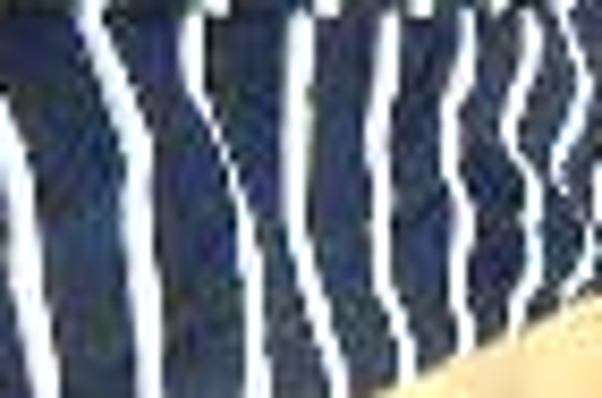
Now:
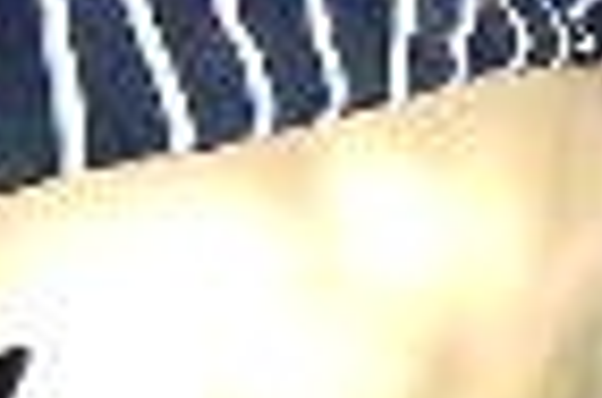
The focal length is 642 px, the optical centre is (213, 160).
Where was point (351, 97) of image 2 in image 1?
[477, 344]
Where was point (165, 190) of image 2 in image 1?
out of view
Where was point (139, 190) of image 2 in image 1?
out of view
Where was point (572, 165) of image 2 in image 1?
out of view
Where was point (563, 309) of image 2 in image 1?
out of view
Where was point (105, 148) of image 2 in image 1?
out of view
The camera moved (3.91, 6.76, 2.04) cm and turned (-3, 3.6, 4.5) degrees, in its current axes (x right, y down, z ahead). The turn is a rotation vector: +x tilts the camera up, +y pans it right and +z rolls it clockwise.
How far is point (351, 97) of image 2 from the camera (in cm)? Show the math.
Match in image 1: (477, 344)
Lens distortion: too large to triangulate
Estimated depth ≈ 19.9 cm
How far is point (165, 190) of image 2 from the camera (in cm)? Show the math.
Match in image 1: out of view, so can't triangulate
Estimated depth ≈ 19.3 cm
